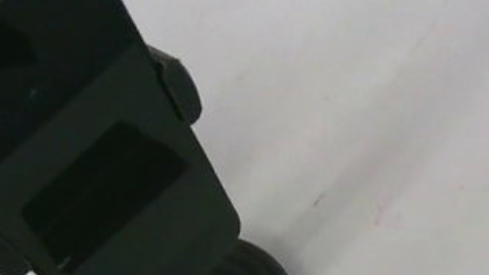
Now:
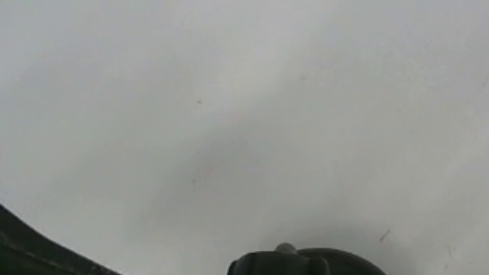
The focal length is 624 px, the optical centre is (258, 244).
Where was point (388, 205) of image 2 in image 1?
[320, 175]
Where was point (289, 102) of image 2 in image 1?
[229, 97]
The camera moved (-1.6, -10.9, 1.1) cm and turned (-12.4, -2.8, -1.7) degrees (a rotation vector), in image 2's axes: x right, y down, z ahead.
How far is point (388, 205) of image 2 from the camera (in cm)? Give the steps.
In image 1: (320, 175)
Lens distortion: small
Without the rotation = (320, 175) rotated by (12.4, 2.8, 1.7) degrees = (359, 34)
Disparity in y = 34 - 205 = -171 px
Pixels from centre = 34 - 244 = -210 px
Depth = (focal length * move down - pixels from centre * move ahead) / disparity = (624 * (-10.9) - (-210) * 1.1) / (-171) = (-6801.6 - (-231)) / (-171) = -6570.6 / (-171) = 38.4 cm
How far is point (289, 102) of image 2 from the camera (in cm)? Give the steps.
In image 1: (229, 97)
Lens distortion: small
Without the rotation = (229, 97) rotated by (12.4, 2.8, 1.7) degrees = (265, -56)
Disparity in y = -56 - 102 = -158 px
Pixels from centre = -56 - 244 = -300 px
Depth = (focal length * move down - pixels from centre * move ahead) / disparity = (624 * (-10.9) - (-300) * 1.1) / (-158) = (-6801.6 - (-330)) / (-158) = -6471.6 / (-158) = 41.0 cm
